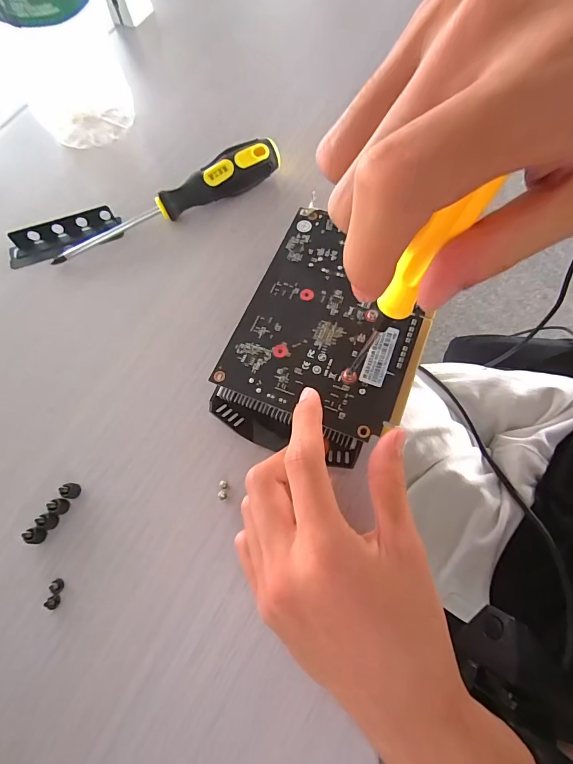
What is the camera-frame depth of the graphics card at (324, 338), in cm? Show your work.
Edge pixels: (344, 236), (238, 435)
Physical size across the view ≈ 14.7 cm
Apparent size = √((344 - 238)² + (435 - 236)²) = 225 px
Focal length ≈ 380 px
Depth = focal length · physical size / apparent size = 380 · 14.7 / 225 = 24.8 cm
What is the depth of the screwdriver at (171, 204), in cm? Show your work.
Edge pixels: (57, 264), (268, 138)
Physical size across the view ≈ 19.9 cm
Apparent size = √((268 - 57)² + (264 - 138)²) = 246 px
Depth = focal length · physical size / apparent size = 380 · 19.9 / 246 = 30.7 cm
